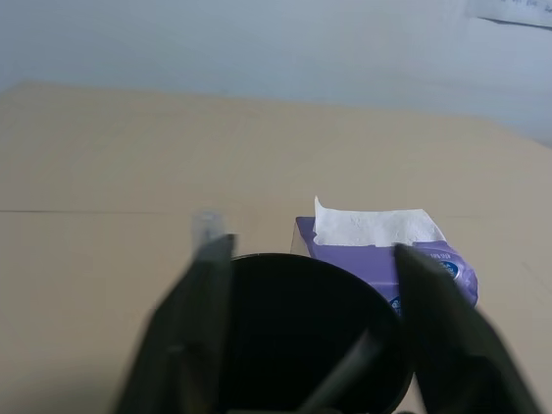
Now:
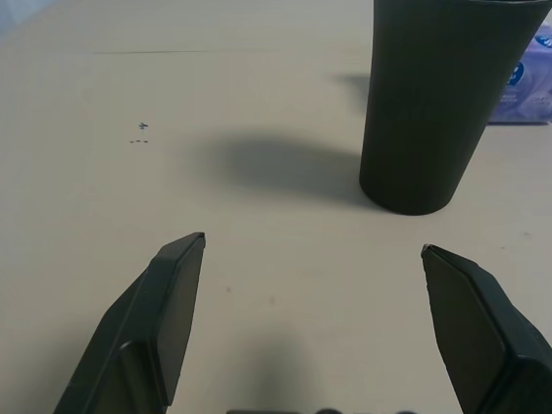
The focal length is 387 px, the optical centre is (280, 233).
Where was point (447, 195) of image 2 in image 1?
out of view
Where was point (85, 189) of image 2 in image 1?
out of view
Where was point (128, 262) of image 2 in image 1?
out of view
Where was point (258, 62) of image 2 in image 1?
[147, 224]
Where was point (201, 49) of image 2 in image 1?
[87, 200]
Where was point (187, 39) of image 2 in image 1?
[77, 183]
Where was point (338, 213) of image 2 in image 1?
out of view
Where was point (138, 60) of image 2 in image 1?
[2, 214]
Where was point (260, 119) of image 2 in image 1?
[117, 327]
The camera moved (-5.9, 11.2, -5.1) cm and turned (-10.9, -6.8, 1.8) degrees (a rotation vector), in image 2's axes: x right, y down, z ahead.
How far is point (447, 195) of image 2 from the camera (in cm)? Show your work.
Match in image 1: out of view, so can't triangulate
Estimated depth ≈ 23.3 cm
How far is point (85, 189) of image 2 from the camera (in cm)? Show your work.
Match in image 1: out of view, so can't triangulate
Estimated depth ≈ 25.1 cm
